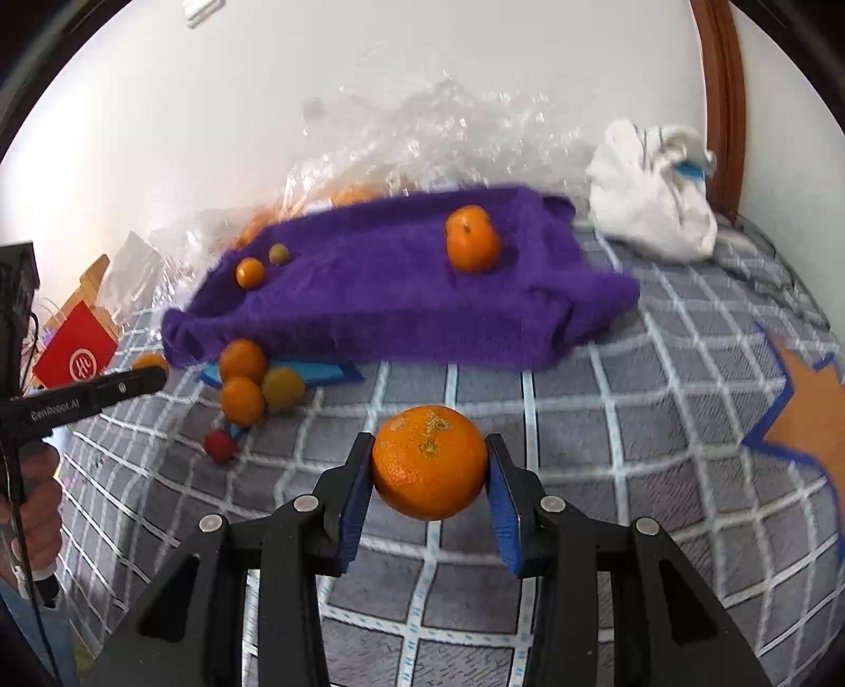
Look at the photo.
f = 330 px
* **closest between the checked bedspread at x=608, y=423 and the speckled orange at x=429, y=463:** The speckled orange
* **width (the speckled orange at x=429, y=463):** 4 centimetres
